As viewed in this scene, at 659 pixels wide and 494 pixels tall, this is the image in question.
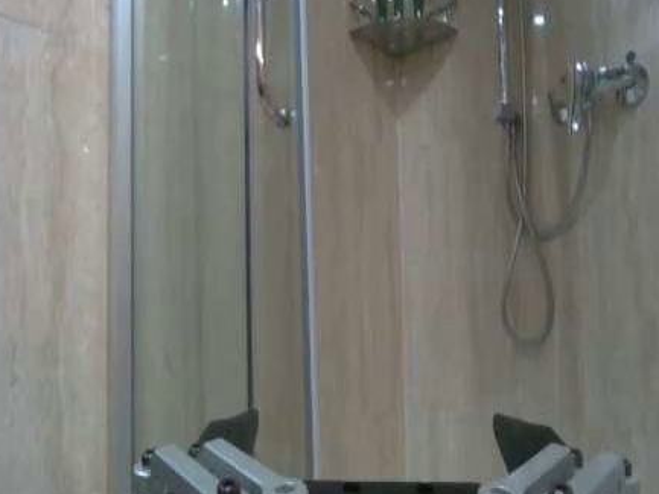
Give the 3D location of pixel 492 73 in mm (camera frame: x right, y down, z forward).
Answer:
(424, -339, 1277)

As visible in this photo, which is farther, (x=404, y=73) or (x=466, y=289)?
(x=404, y=73)

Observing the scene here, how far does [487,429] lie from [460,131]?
0.588m

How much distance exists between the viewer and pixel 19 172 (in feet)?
2.661

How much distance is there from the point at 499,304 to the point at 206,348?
0.714 metres

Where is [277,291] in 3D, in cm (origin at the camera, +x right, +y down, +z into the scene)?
(-6.5, 4.2, 63.3)

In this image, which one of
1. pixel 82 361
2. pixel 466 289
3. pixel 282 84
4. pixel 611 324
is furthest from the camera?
pixel 466 289

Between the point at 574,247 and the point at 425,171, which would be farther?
the point at 425,171

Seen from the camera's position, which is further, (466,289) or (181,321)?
(466,289)

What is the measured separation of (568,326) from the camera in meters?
1.105

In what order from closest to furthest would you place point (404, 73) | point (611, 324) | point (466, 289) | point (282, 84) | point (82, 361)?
point (282, 84) < point (82, 361) < point (611, 324) < point (466, 289) < point (404, 73)

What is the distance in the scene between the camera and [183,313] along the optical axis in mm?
907

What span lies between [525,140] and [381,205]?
1.330 feet

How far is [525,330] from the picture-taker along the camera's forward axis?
1.164 metres

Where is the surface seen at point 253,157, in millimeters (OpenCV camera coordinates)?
(-100, -89, 658)

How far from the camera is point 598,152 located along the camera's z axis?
109.1 cm

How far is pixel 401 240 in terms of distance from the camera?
1.426 m

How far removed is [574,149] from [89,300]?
41.07 inches

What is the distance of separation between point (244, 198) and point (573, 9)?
0.943 meters

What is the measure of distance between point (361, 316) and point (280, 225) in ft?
2.287

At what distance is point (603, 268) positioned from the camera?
42.00 inches

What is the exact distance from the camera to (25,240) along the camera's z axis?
2.650ft

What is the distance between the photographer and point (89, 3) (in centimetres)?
90.8
